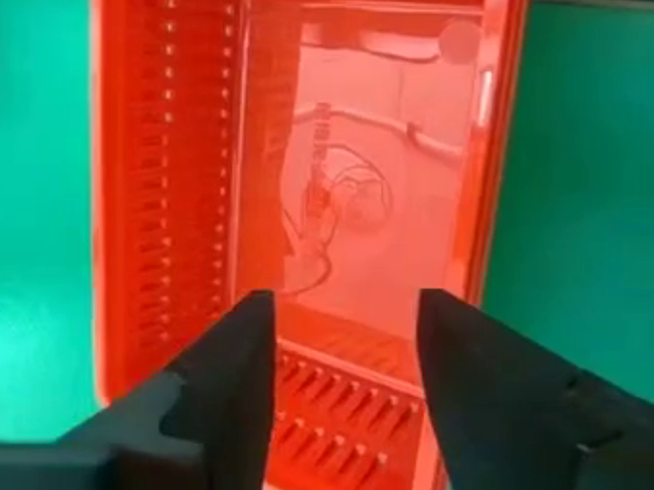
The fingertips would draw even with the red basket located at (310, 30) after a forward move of 11.9 cm.
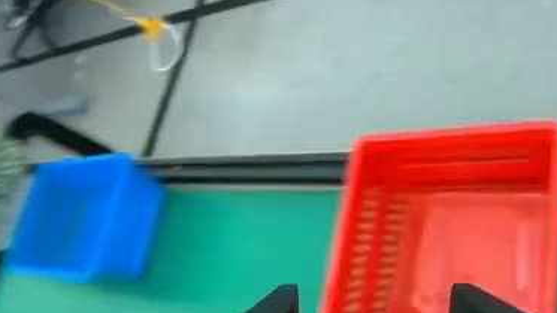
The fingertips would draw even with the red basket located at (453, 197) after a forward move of 18.9 cm.
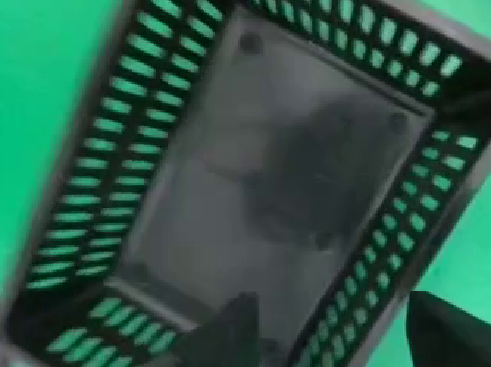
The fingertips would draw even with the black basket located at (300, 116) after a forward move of 9.3 cm.
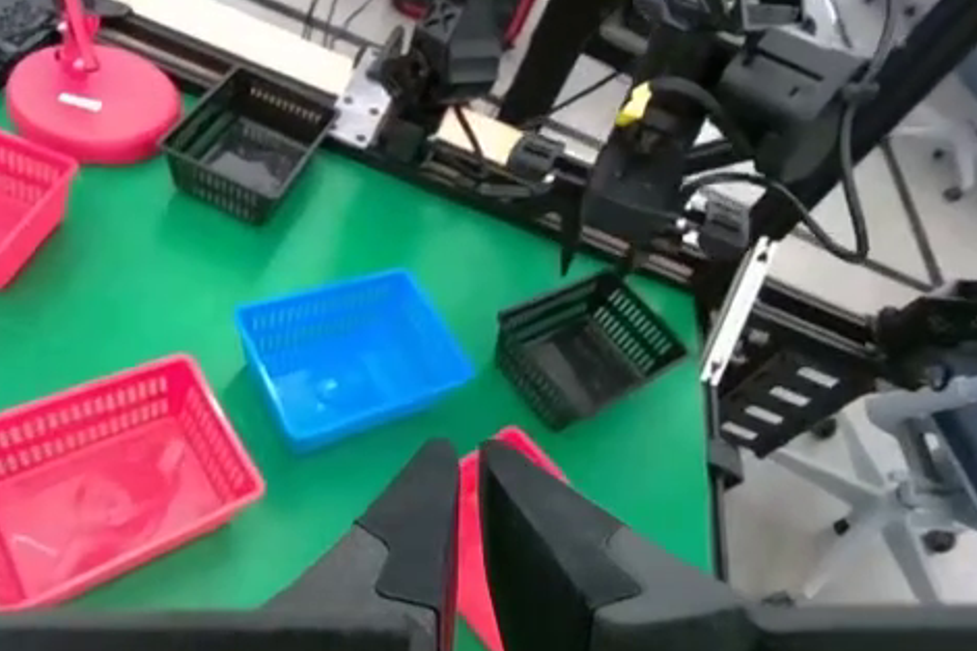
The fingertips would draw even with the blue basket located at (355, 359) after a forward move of 41.7 cm.
